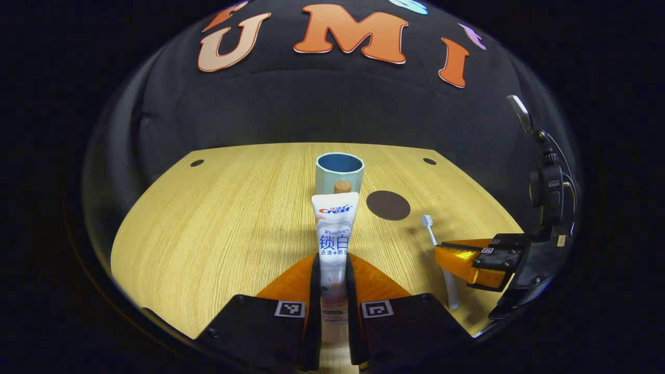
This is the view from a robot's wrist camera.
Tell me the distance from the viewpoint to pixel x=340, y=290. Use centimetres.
10.7 centimetres
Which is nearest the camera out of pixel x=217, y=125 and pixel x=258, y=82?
Pixel x=258, y=82
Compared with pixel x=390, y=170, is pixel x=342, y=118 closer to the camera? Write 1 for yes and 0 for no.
0
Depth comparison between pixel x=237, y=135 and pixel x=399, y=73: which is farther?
Pixel x=237, y=135
